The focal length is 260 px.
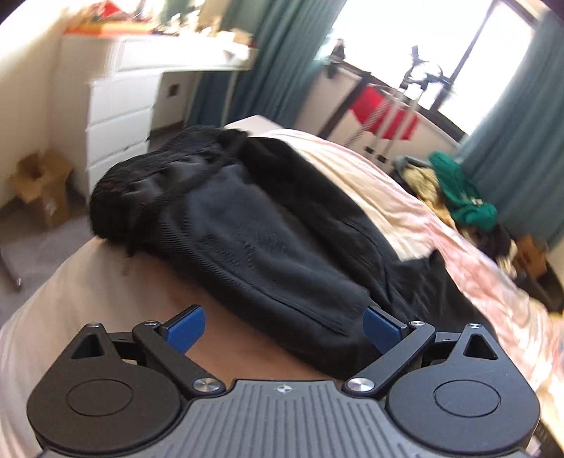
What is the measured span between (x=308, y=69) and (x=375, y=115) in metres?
0.70

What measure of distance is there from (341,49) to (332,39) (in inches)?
6.22

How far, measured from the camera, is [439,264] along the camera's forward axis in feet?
1.13

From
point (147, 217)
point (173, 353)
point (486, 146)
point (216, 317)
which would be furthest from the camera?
point (486, 146)

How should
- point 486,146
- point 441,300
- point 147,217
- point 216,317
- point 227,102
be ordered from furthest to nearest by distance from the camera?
point 227,102 → point 486,146 → point 441,300 → point 216,317 → point 147,217

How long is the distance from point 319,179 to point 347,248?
3.96 inches

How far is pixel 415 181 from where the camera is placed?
1.37 metres

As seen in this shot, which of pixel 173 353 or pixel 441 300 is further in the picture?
pixel 441 300

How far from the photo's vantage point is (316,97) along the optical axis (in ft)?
5.29

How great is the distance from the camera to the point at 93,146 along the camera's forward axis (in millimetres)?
762

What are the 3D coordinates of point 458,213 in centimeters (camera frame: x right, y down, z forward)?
(101.4, -19.7, 129.9)

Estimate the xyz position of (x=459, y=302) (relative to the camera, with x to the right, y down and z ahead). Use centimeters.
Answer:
(26.7, 8.6, 33.5)

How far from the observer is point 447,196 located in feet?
4.39

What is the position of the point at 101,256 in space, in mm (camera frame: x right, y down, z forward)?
(-193, 10, 229)

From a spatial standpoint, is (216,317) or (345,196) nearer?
(216,317)

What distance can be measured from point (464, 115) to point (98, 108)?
83.78 inches

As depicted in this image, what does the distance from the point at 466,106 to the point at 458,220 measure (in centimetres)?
89.4

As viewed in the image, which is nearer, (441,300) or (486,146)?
(441,300)

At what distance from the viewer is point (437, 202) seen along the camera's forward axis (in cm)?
136.5

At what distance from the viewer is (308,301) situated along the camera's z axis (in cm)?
23.5

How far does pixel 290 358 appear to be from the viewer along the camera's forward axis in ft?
0.77

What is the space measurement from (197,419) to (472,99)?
7.023ft

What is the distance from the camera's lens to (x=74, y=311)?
181 millimetres
